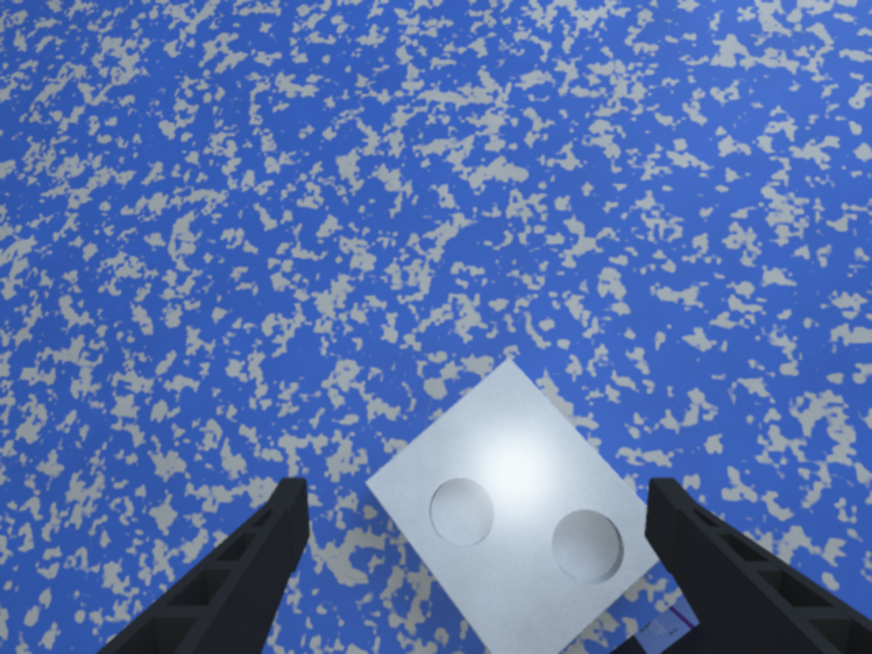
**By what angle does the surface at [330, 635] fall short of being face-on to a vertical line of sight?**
About 0°

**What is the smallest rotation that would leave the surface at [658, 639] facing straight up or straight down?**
About 90°

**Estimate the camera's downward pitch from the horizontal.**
About 72°

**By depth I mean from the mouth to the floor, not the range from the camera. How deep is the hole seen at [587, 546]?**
About 0.01 metres

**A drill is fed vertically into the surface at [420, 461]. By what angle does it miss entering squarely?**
About 0°

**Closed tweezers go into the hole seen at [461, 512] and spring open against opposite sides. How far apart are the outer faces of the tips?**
About 0.02 metres

